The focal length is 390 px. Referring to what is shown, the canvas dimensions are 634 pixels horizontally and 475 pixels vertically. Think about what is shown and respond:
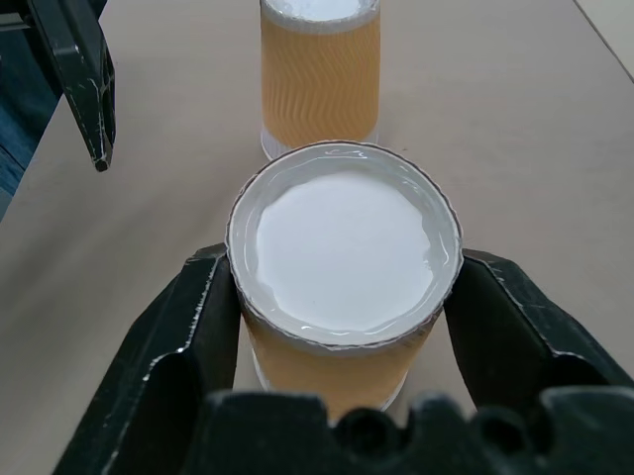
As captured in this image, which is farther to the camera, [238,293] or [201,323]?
[238,293]

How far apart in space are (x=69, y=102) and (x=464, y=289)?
0.12 metres

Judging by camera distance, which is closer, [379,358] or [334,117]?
[379,358]

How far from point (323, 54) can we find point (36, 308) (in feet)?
0.56

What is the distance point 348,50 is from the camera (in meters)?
0.17

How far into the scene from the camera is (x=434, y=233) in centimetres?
9.0

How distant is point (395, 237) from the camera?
0.09m

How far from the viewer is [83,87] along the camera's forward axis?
0.11 meters

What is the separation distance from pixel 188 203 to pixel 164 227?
19 mm

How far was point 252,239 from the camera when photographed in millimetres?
92

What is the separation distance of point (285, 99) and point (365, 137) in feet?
0.17

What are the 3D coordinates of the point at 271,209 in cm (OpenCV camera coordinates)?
(-1.0, -0.7, 9.7)

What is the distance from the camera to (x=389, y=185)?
9.9cm

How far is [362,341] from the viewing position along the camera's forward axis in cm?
7.6

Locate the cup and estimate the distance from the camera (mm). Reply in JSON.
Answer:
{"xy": [346, 297], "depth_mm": 83}

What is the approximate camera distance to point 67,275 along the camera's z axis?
7.31 inches

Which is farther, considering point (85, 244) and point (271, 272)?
point (85, 244)

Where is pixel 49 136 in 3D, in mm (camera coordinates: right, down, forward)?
(-165, -64, 243)
